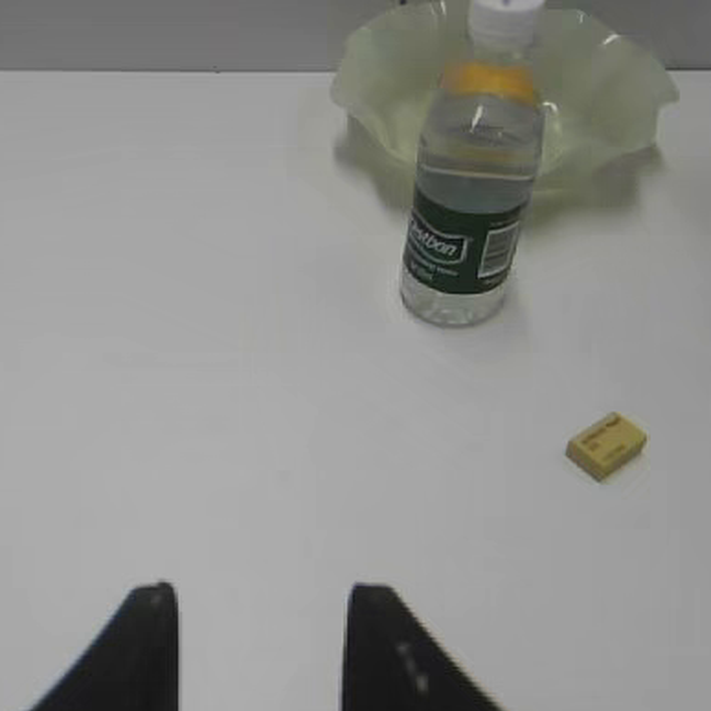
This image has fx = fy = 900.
1. From the camera's view, the bottle at column 485, row 120 is not on which side of the eraser: left or right?
right
2. Loading items starting from the right side of the image, is the bottle at column 485, row 120 loaded before or after the eraser?
after
3. If the image is covered over from the bottom upward, is the eraser hidden before the bottle at column 485, row 120?
yes
